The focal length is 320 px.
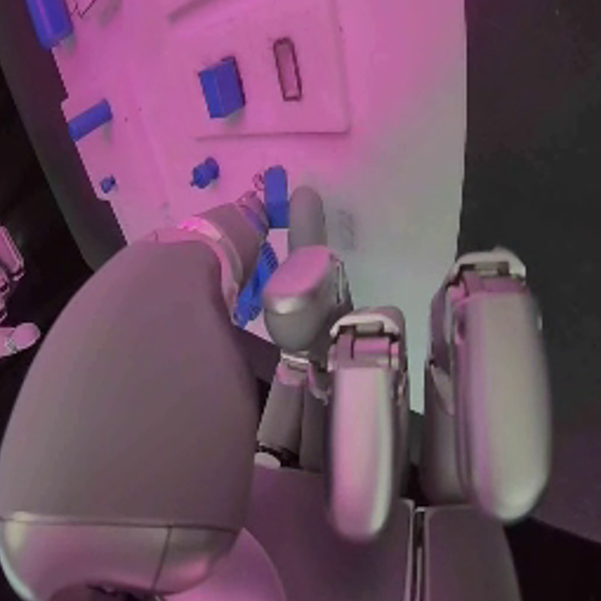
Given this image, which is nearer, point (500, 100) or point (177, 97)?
point (500, 100)

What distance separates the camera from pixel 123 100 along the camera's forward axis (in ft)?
0.708

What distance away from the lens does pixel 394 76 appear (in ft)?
0.417

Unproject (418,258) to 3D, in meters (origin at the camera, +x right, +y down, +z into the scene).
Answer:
(0.066, -0.018, 0.172)

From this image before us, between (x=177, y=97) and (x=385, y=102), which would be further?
(x=177, y=97)

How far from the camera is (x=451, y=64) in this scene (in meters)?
0.113

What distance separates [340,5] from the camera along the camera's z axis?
119mm

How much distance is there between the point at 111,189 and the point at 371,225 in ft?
0.904

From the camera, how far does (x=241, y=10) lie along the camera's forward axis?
0.135 m

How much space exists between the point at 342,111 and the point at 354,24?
0.034 meters

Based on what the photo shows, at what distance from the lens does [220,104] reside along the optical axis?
150 mm

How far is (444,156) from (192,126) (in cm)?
15.8

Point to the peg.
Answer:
[276, 192]

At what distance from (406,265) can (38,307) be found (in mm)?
1175

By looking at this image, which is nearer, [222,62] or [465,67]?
[465,67]

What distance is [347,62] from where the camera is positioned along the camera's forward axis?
5.22 inches

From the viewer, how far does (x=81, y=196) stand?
41.1cm

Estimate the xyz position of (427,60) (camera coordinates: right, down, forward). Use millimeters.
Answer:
(57, -80, 117)
